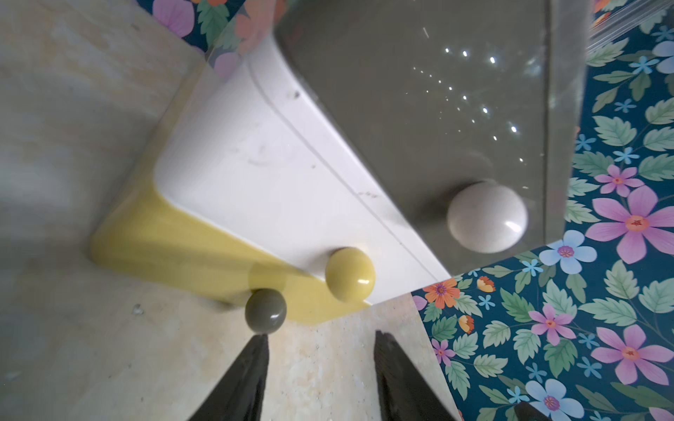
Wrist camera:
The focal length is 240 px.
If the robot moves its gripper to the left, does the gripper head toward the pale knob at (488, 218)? no
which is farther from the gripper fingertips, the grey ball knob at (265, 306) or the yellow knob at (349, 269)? the grey ball knob
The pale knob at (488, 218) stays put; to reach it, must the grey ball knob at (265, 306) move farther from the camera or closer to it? closer
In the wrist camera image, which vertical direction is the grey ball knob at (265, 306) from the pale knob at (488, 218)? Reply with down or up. down
